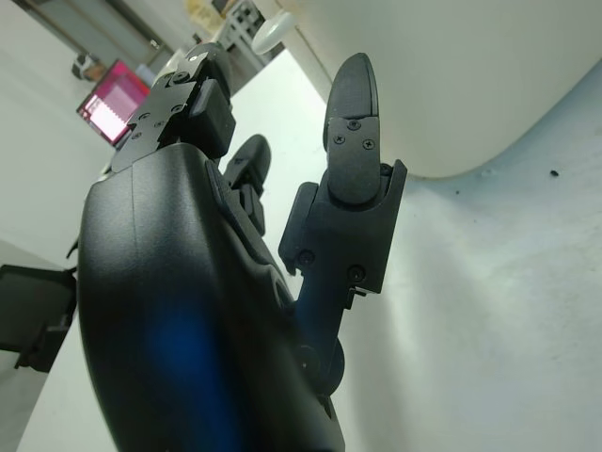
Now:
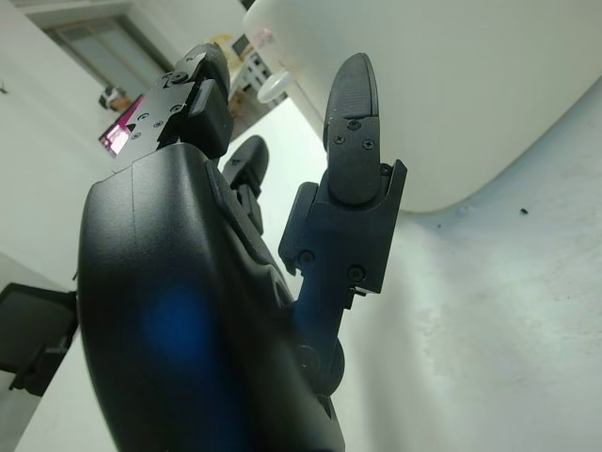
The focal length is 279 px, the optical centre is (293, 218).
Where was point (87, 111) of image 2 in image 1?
[62, 82]
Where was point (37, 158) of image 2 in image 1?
[15, 135]
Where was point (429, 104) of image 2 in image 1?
[454, 48]
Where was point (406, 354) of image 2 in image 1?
[424, 331]
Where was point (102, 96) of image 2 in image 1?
[75, 65]
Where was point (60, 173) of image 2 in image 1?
[41, 149]
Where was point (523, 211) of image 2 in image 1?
[553, 173]
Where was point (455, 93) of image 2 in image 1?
[484, 34]
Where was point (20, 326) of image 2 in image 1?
[18, 307]
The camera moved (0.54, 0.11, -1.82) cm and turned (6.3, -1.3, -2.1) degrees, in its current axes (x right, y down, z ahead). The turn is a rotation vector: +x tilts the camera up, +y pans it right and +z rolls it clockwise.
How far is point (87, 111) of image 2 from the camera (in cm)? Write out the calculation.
Same point in image 1: (62, 82)
Lens distortion: small
Without the rotation = (62, 82) rotated by (-6.3, 1.3, 2.1) degrees = (87, 113)
Disparity in y = 113 − 111 = 2 px, too small to triangulate
Depth ≈ 249.6 cm
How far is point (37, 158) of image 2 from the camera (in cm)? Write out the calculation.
Same point in image 1: (15, 135)
Lens distortion: too large to triangulate
Depth ≈ 202.2 cm
